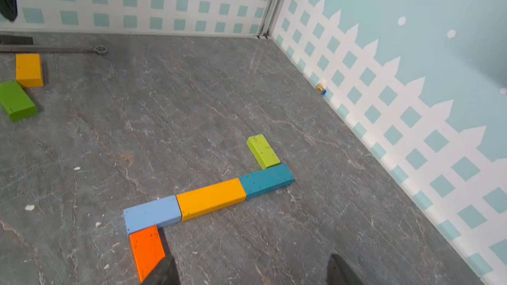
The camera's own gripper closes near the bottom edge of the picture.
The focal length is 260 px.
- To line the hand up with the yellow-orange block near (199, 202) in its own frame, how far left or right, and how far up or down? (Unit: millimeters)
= left by 71, then down by 135
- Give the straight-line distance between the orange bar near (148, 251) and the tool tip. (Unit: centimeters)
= 22.4
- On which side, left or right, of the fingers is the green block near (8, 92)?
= left
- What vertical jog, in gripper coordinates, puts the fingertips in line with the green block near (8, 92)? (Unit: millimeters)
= down by 24
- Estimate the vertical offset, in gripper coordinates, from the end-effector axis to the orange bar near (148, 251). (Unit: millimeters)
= down by 143
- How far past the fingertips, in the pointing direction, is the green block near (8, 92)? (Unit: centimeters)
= 26.9
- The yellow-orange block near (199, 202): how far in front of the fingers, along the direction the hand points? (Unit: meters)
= 0.194
